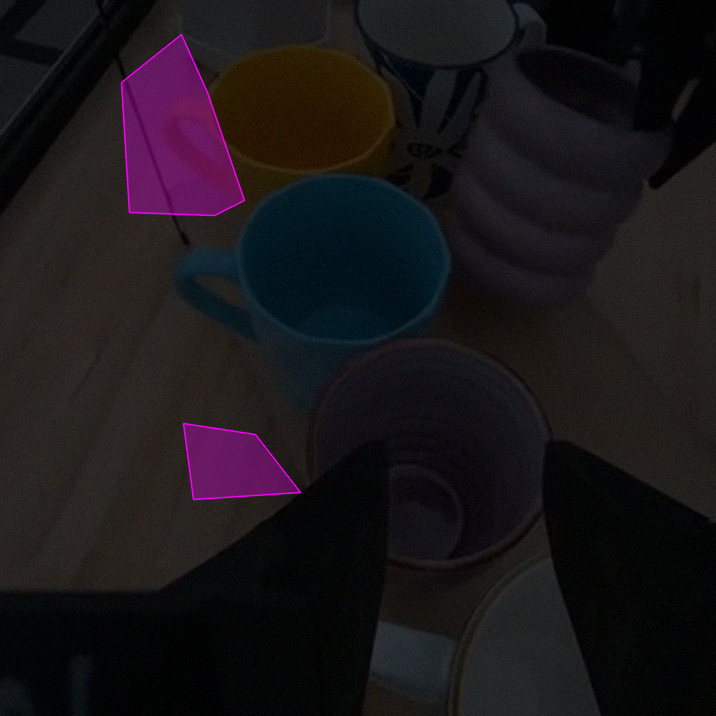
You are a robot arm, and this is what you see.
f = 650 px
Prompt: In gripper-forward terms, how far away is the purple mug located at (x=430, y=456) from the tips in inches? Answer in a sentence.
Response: Looking down the gripper's axis, the fingertips are behind the purple mug located at (x=430, y=456) by 6.9 inches.

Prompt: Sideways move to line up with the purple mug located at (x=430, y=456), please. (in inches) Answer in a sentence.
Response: Lining my fingers up with the purple mug located at (x=430, y=456) takes a sideways move of 0.2 inches to the left.

